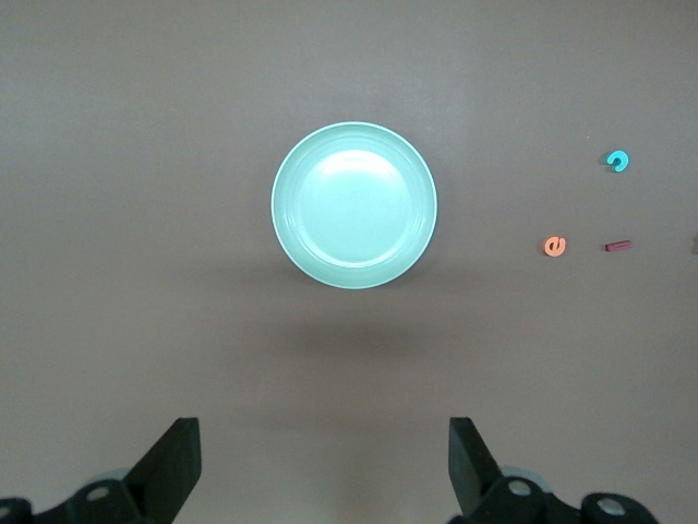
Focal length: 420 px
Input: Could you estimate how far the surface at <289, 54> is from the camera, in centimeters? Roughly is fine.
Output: Roughly 49 centimeters
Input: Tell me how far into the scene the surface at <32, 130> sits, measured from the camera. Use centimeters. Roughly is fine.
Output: Roughly 52 centimeters
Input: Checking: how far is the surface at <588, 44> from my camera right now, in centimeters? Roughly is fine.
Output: Roughly 48 centimeters
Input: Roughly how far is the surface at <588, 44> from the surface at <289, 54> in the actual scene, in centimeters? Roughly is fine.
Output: Roughly 35 centimeters
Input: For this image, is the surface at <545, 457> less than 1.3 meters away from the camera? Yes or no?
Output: Yes
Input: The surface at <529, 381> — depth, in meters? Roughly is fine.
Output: Roughly 0.57 meters
